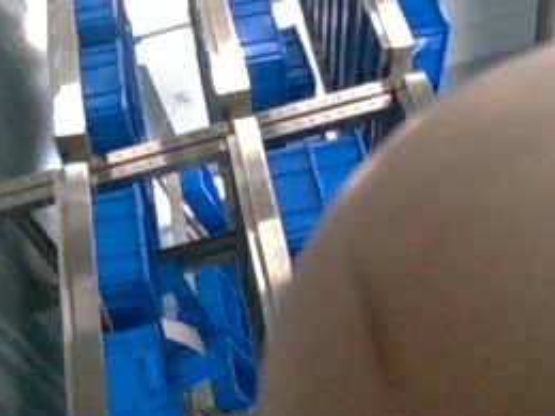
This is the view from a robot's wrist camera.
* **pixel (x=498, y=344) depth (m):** 0.073
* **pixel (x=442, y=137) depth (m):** 0.087
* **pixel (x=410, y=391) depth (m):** 0.077
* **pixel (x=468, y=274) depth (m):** 0.078
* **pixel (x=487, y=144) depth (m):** 0.084
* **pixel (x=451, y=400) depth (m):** 0.074
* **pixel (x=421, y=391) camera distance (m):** 0.076
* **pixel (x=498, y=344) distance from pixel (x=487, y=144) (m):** 0.021
